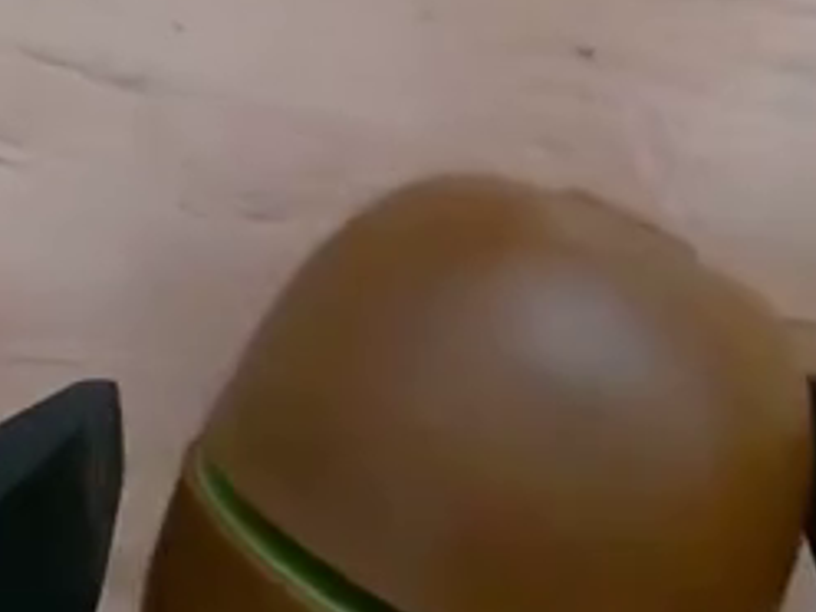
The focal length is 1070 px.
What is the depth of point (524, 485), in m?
0.08
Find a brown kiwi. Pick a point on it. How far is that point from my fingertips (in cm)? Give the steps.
Where the fingertips would meet: at (469, 426), depth ≈ 10.9 cm
Brown kiwi: at (482, 505), depth ≈ 8.3 cm
Ahead = object depth - fingertip depth = 8.3 - 10.9 = -2.6 cm
Right of the fingertips ≈ -0.1 cm
Down from the fingertips ≈ 0.2 cm
Total distance = sqrt(ahead^2 + right^2 + down^2) = sqrt((-2.6)^2 + (-0.1)^2 + 0.2^2) = 2.6 cm
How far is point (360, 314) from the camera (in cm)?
9.1
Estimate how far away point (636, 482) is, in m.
0.09
